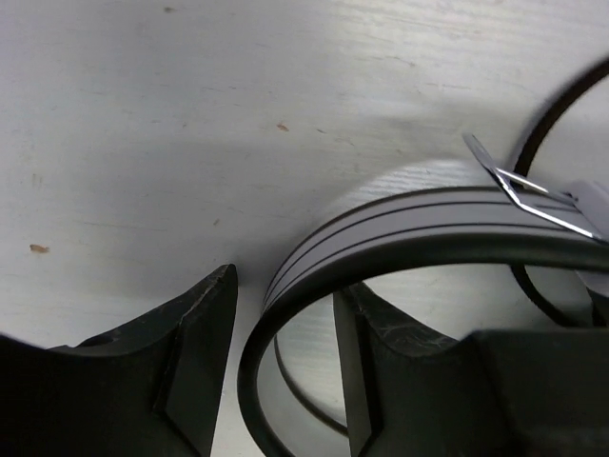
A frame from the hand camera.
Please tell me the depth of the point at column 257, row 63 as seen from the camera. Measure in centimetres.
11.6 centimetres
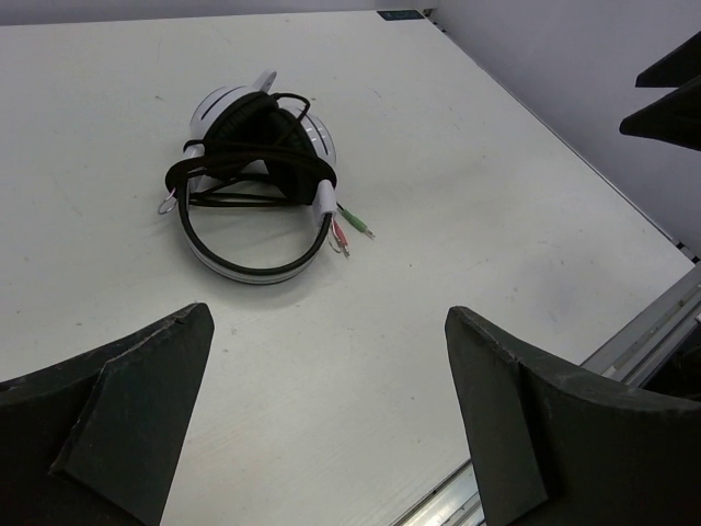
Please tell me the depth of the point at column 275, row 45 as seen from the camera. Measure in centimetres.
66.2 centimetres
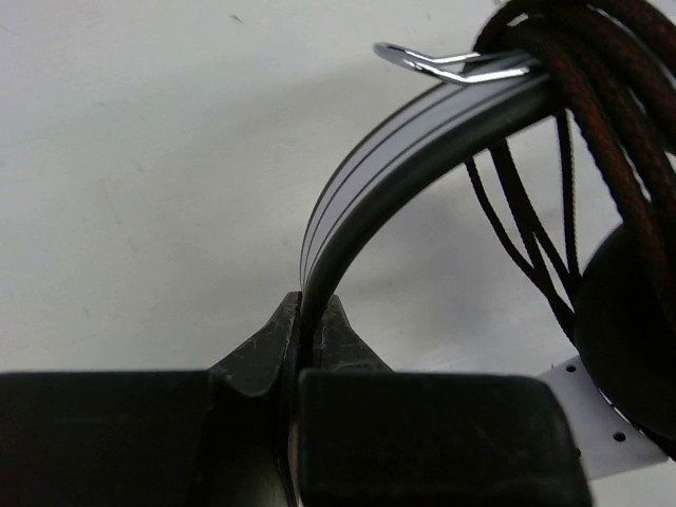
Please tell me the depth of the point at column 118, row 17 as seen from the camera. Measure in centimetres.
31.4 centimetres
